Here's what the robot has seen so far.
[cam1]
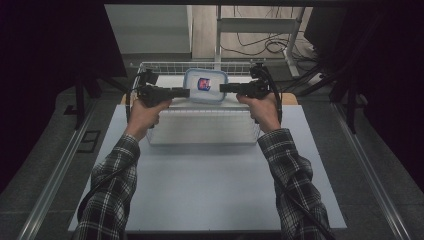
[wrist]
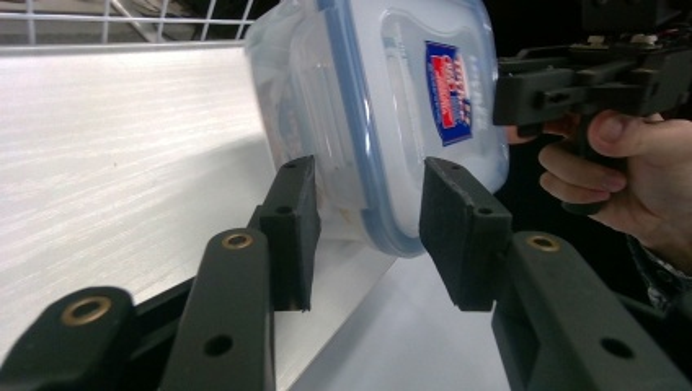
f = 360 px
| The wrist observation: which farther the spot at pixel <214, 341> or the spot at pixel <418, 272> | The spot at pixel <418, 272>. |
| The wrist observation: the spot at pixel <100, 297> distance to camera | 5.9 cm. |
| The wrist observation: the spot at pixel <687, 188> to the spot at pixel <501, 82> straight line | 13.8 cm. |
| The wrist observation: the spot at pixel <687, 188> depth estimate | 20.0 cm. |
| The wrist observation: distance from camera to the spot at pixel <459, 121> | 16.3 cm. |
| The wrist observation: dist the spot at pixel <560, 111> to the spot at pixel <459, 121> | 5.5 cm. |
